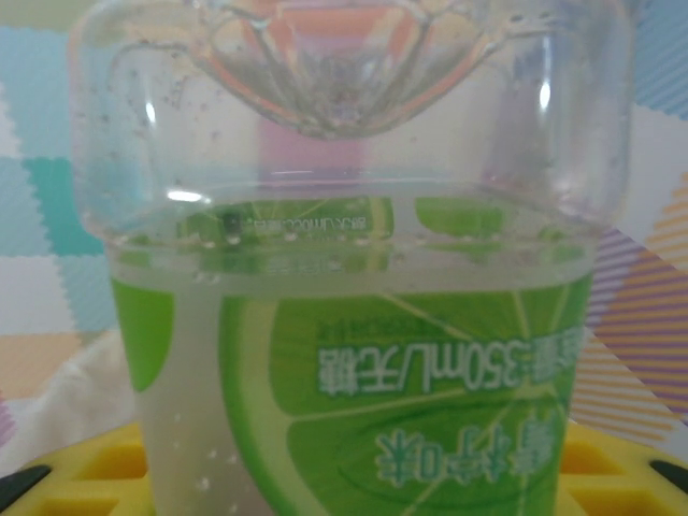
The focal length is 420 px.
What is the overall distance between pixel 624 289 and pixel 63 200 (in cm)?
45.1

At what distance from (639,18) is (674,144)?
0.101m

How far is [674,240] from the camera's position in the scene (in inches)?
11.41

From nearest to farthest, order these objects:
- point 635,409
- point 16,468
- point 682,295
point 16,468, point 682,295, point 635,409

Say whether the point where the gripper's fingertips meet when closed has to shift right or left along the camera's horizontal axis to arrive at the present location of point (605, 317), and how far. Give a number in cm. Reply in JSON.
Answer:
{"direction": "right", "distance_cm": 21.9}

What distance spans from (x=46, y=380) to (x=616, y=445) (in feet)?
1.674

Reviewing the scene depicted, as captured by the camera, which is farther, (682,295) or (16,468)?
(682,295)

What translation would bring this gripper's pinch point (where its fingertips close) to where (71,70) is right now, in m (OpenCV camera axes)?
(-0.187, -0.166, 0.197)

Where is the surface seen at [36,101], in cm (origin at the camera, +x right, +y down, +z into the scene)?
(-21.4, -11.1, 29.5)

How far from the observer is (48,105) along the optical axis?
0.976 feet

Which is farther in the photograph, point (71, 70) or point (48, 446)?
point (71, 70)

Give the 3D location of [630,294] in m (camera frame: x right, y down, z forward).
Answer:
(0.225, 0.027, 0.323)

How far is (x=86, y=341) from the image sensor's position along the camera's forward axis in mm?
415

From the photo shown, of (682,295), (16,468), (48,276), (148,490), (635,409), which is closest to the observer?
(148,490)

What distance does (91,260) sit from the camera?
1.214 feet

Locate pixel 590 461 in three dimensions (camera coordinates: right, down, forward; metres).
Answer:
(0.039, 0.031, 0.064)

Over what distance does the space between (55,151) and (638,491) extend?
37.9 cm

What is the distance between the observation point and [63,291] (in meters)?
0.381

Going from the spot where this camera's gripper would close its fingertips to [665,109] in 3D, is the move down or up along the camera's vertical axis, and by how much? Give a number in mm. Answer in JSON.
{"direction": "up", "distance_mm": 140}

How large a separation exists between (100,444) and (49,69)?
1.027 ft

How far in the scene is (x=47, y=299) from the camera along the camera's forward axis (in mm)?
382

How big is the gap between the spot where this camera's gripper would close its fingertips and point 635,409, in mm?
332

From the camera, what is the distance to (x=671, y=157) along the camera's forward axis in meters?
0.289

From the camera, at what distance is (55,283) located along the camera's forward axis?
1.230 feet

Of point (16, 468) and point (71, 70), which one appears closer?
point (16, 468)

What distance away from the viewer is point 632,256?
12.63 inches

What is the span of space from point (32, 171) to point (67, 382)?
20.1 cm
